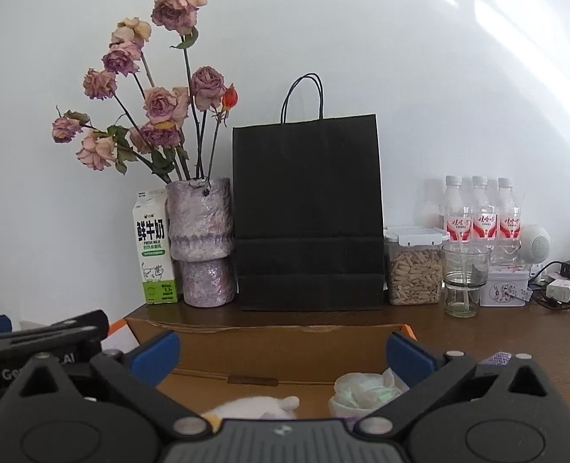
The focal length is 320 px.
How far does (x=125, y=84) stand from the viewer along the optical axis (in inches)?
26.05

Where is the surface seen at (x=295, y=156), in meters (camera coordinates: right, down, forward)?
(0.017, -0.127, 0.527)

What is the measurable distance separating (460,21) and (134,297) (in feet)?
3.39

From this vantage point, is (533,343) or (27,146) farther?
(27,146)

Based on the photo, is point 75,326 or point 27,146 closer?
point 75,326

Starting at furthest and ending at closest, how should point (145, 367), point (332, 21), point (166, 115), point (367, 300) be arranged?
point (332, 21) → point (367, 300) → point (166, 115) → point (145, 367)

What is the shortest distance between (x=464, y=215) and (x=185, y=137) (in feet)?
1.77

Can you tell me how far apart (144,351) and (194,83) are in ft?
1.52

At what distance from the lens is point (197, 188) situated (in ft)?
1.78

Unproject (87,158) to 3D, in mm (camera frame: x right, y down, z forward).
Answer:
(-335, -131, 455)

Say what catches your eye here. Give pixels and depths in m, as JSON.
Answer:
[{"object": "open box", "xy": [284, 349], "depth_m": 0.316}, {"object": "vase", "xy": [203, 244], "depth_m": 0.556}, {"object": "wooden table", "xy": [518, 346], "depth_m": 0.320}, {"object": "crumpled pale packet", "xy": [363, 393], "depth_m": 0.212}]

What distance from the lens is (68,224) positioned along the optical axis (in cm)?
75.3

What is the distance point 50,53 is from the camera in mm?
691

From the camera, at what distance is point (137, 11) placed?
0.63 metres

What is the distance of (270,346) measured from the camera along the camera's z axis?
31.8 cm

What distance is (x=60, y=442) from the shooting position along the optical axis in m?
0.04

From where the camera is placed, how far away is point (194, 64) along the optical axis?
62.9cm

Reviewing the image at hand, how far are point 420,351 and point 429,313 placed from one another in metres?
0.43
